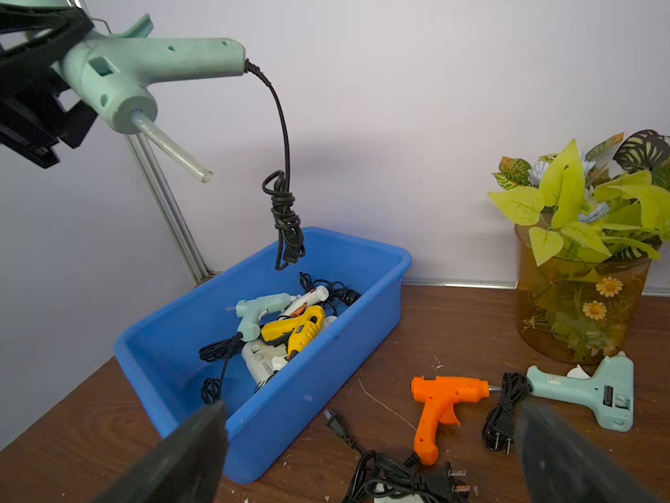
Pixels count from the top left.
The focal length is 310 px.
- In an image editor, if I drag the orange glue gun at pixel (440, 392) horizontally until it overlaps the gripper, which direction, left or right, do I drag?
- Left.
- Which side edge, left or right, would the orange glue gun at pixel (440, 392) leave the frame through if it took the longest horizontal path out?
- Left.
- The pale blue glue gun at pixel (604, 392) would fall on which page of a book spread, right or left, if the image is printed as-is?
- Right.
- Pushing the pale blue glue gun at pixel (604, 392) rightward: does that bring it nearer the image centre?
- No.
